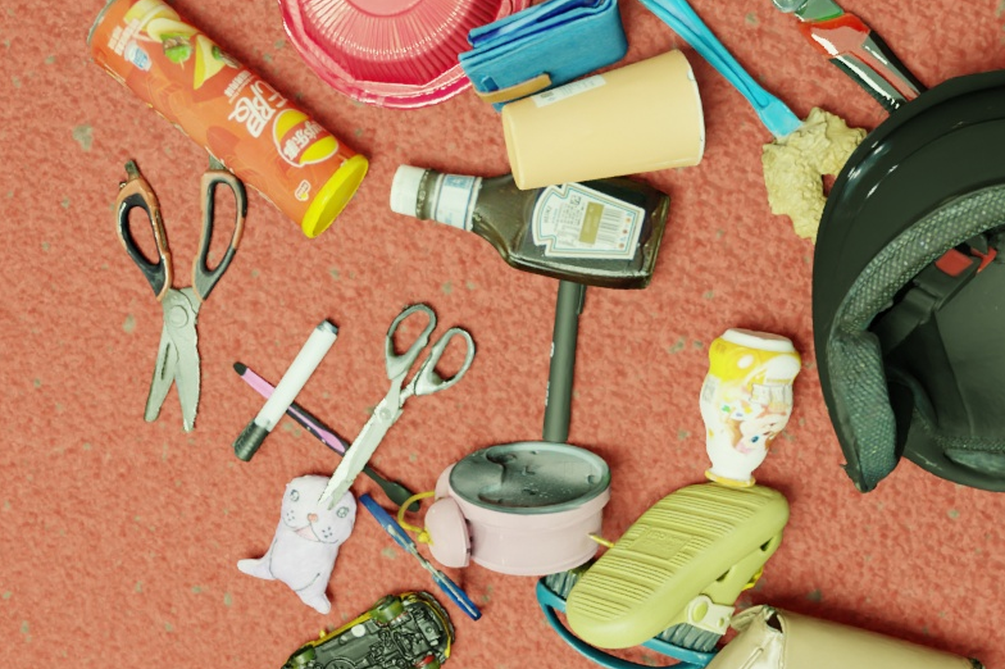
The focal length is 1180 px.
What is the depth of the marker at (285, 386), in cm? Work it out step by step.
Edges: (333, 323), (238, 458)
Actual span across the view ≈ 12.9 cm
Apparent span = √((333 - 238)² + (458 - 323)²) = 165 px
Distance from the camera = focal length · actual span / apparent span = 1180 · 12.9 / 165 = 92.3 cm
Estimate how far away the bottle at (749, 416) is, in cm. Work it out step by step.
Edges: (760, 331), (729, 483)
Actual span across the view ≈ 11.0 cm
Apparent span = √((760 - 729)² + (483 - 331)²) = 155 px
Distance from the camera = focal length · actual span / apparent span = 1180 · 11.0 / 155 = 83.7 cm
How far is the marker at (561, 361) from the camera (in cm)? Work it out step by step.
Edges: (572, 282), (554, 442)
Actual span across the view ≈ 12.1 cm
Apparent span = √((572 - 554)² + (442 - 282)²) = 161 px
Distance from the camera = focal length · actual span / apparent span = 1180 · 12.1 / 161 = 88.7 cm
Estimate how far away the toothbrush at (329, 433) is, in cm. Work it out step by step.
Edges: (234, 363), (405, 500)
Actual span across the view ≈ 17.4 cm
Apparent span = √((405 - 234)² + (500 - 363)²) = 219 px
Distance from the camera = focal length · actual span / apparent span = 1180 · 17.4 / 219 = 93.8 cm
